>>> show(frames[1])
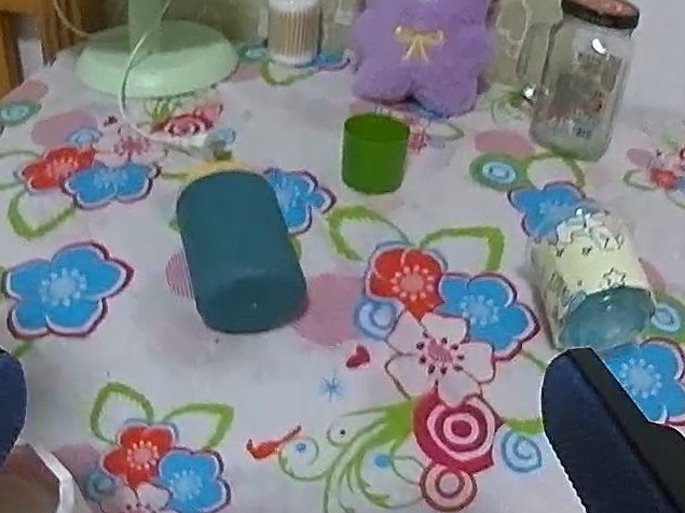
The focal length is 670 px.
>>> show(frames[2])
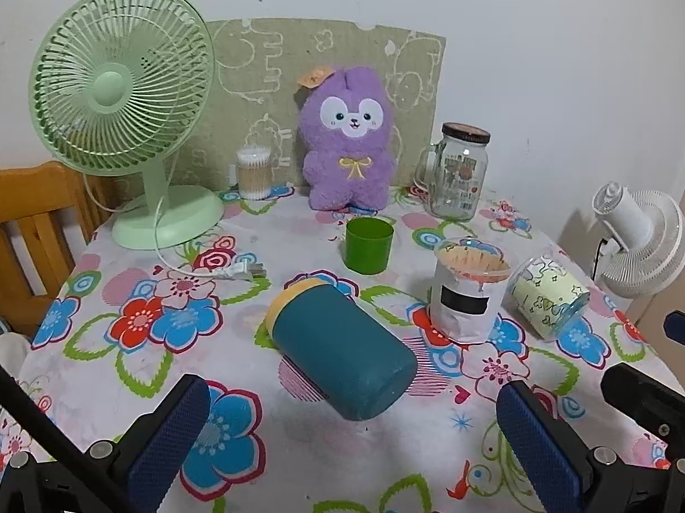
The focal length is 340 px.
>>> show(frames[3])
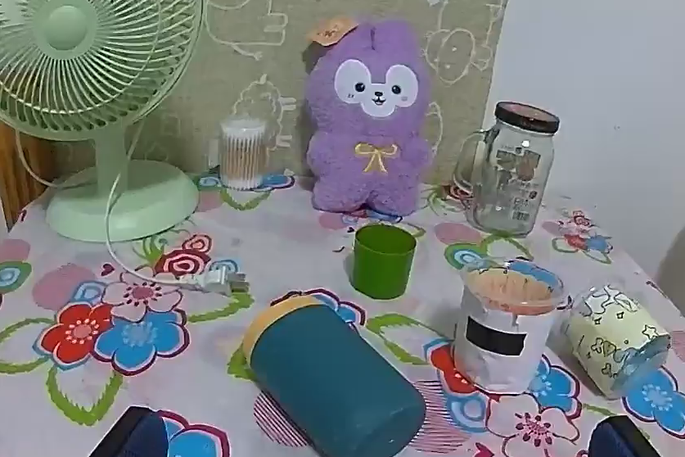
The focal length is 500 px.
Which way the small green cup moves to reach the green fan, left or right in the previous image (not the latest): left.
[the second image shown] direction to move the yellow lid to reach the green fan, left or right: left
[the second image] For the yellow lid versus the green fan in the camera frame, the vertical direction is down.
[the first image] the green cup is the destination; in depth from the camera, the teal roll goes farther
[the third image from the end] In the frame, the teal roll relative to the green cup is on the left.
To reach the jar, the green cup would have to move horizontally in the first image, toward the right.
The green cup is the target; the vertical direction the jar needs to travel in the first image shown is down.
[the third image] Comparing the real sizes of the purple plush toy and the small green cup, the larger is the purple plush toy.
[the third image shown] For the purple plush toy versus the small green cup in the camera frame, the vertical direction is up.
